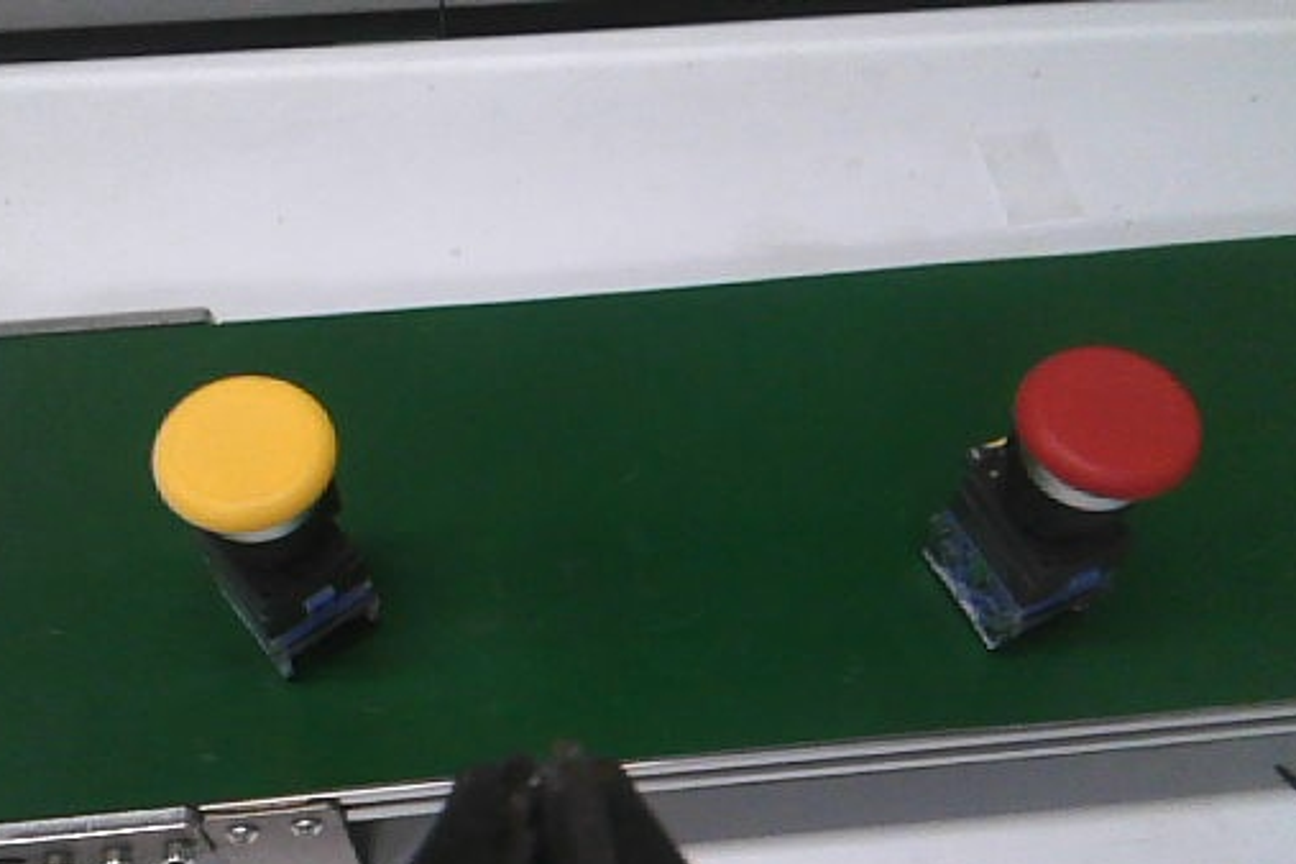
direct distance the yellow button at x=244, y=453–the red button at x=1108, y=420 = 19 cm
object width the yellow button at x=244, y=453 = 4 cm
the yellow button at x=244, y=453 z distance from camera = 26 cm
the red button at x=1108, y=420 depth (from camera) = 27 cm
